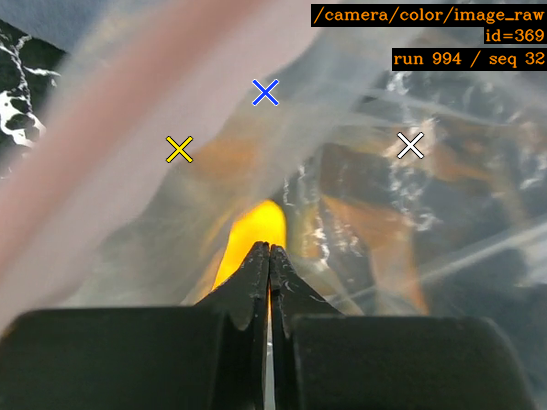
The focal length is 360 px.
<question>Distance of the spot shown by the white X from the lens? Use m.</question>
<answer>0.338 m</answer>
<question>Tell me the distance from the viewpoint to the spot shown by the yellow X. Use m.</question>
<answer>0.305 m</answer>
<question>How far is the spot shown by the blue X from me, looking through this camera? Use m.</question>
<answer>0.328 m</answer>
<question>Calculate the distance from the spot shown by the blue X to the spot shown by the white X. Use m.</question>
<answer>0.145 m</answer>
